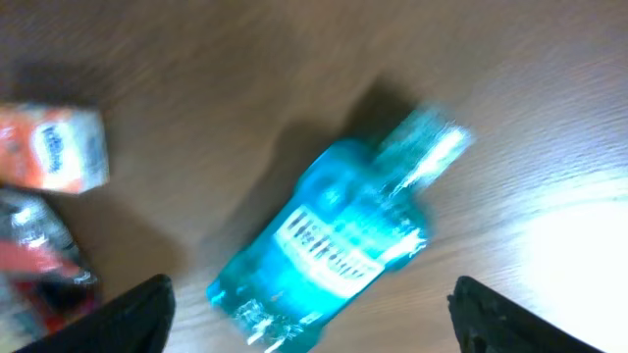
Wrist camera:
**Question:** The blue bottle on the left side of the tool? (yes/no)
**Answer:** no

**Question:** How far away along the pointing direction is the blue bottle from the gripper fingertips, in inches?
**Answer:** 2.6

